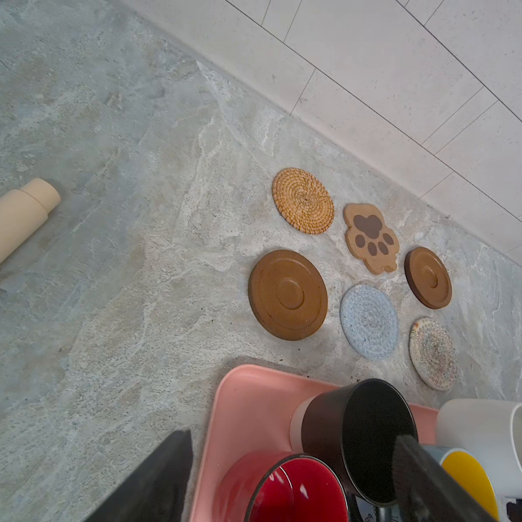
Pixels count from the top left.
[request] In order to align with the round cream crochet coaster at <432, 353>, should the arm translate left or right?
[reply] Right
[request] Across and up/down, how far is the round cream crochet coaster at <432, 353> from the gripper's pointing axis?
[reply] Right by 224 mm / down by 221 mm
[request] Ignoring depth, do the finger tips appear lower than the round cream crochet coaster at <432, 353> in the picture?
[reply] Yes
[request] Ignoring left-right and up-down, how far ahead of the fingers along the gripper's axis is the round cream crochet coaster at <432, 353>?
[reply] Approximately 299 mm
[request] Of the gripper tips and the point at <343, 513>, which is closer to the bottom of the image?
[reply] The point at <343, 513>
